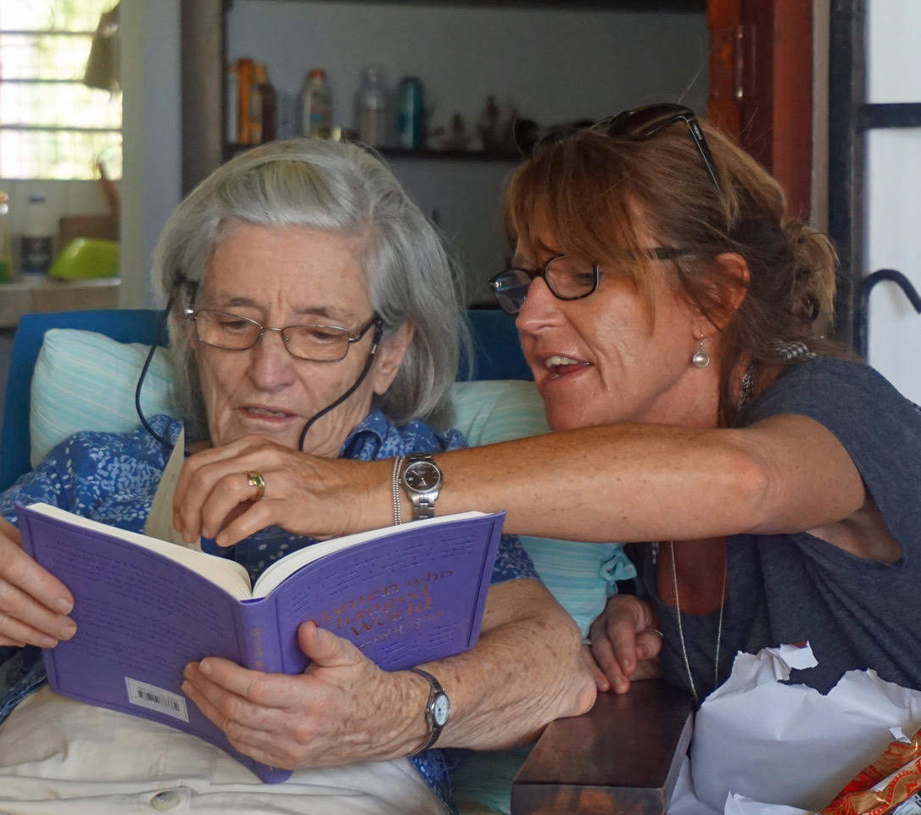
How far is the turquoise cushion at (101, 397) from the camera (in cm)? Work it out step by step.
Endpoints: (30, 399), (173, 399)
Actual span ≈ 23.8 cm
Span in pixels = 173 − 30 = 143 px
Focal length ≈ 1120 px
Distance from the camera = focal length × actual span ÷ span in pixels = 1120 × 23.8 ÷ 143 = 186.4 cm
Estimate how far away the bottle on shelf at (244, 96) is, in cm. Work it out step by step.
Endpoints: (246, 58), (246, 145)
Actual span ≈ 36.8 cm
Span in pixels = 145 − 58 = 87 px
Distance from the camera = focal length × actual span ÷ span in pixels = 1120 × 36.8 ÷ 87 = 473.7 cm
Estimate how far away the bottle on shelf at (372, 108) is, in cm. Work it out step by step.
Endpoints: (371, 68), (371, 147)
Actual span ≈ 35.0 cm
Span in pixels = 147 − 68 = 79 px
Distance from the camera = focal length × actual span ÷ span in pixels = 1120 × 35.0 ÷ 79 = 496.2 cm
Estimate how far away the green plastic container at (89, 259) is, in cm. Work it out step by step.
Endpoints: (50, 266), (119, 266)
Actual span ≈ 31.8 cm
Span in pixels = 119 − 50 = 69 px
Distance from the camera = focal length × actual span ÷ span in pixels = 1120 × 31.8 ÷ 69 = 516.2 cm
